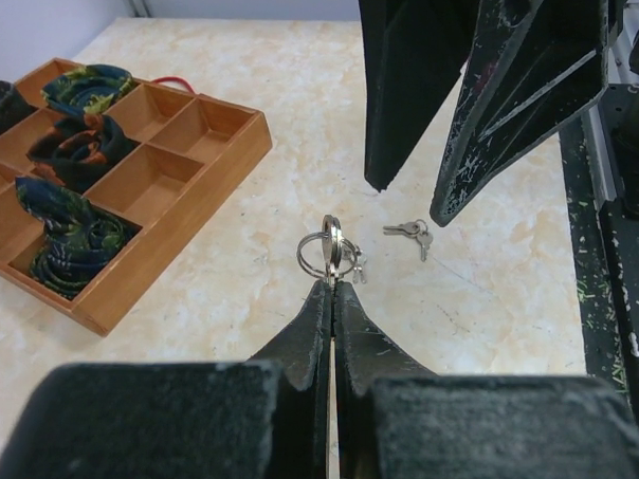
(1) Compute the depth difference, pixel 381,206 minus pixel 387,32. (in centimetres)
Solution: 24.9 centimetres.
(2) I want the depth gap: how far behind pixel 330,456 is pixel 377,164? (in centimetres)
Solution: 8.8 centimetres.
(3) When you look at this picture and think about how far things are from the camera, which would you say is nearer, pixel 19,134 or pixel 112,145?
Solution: Pixel 112,145.
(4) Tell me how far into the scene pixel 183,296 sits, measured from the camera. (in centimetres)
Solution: 36.3 centimetres.
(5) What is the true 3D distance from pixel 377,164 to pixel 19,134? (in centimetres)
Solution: 47.3 centimetres.
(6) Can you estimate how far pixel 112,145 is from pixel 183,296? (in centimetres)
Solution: 16.5 centimetres.
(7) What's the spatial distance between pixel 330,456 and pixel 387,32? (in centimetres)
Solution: 14.0 centimetres.
